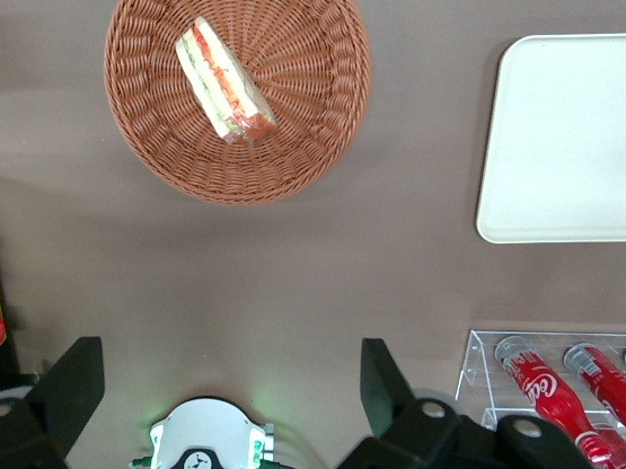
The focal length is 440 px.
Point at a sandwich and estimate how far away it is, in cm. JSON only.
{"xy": [236, 107], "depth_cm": 42.8}
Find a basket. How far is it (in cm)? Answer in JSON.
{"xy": [276, 3], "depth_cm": 49.5}
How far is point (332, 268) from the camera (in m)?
0.62
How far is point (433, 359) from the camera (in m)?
0.67
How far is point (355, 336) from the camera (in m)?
0.66
